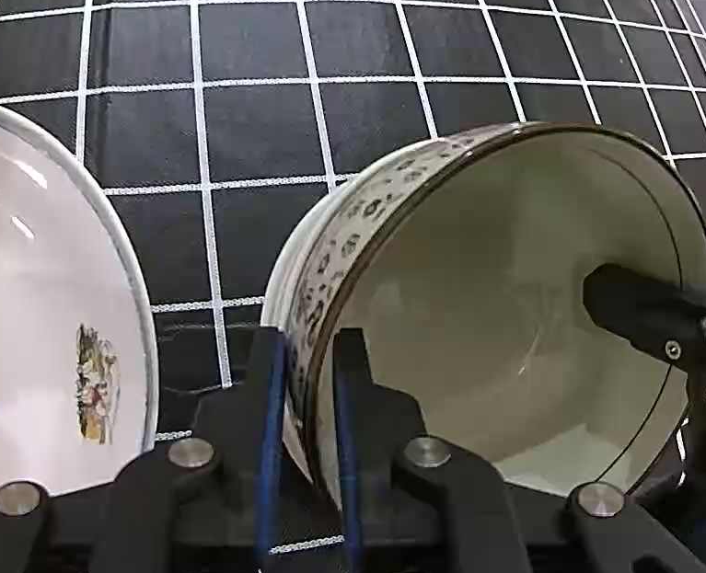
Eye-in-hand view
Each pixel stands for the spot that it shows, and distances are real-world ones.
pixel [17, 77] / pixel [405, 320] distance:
18.7 centimeters.
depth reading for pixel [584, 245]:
13.5 centimeters.
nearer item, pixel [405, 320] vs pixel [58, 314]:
Pixel [405, 320].
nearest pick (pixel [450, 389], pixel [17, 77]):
Pixel [450, 389].
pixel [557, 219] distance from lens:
13.3 centimeters.
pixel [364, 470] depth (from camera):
7.8 centimeters.
